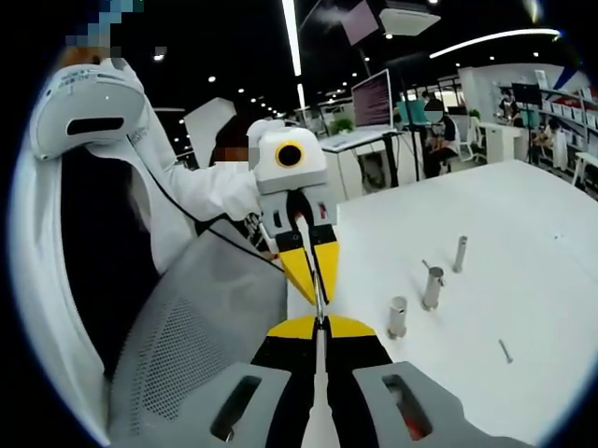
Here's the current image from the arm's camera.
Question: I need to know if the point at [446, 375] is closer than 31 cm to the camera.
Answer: yes

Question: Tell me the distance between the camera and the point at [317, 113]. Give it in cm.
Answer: 459.1

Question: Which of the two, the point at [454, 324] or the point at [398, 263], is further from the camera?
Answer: point at [398, 263]

